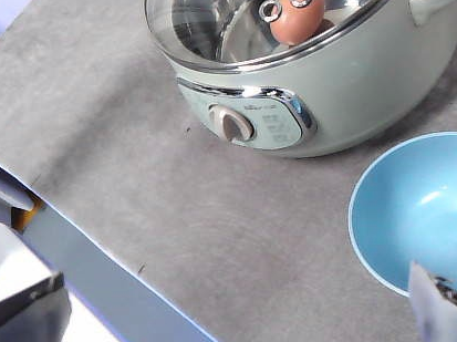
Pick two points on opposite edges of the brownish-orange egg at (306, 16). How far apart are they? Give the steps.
Physical span ≈ 3.6 cm
Endpoints: (281, 7), (321, 22)
Span in the image = √((321 − 281)² + (22 − 7)²) = 43 px
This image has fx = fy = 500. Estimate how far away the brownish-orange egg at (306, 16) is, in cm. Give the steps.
Depth = focal length × physical span ÷ span in the image = 500 × 3.6 ÷ 43 = 41.9 cm
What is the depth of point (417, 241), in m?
0.365
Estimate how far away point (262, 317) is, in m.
0.397
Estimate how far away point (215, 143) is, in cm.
50.7
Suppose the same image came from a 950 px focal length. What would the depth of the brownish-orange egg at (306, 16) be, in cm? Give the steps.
Depth = focal length × physical span ÷ span in the image = 950 × 3.6 ÷ 43 = 79.5 cm
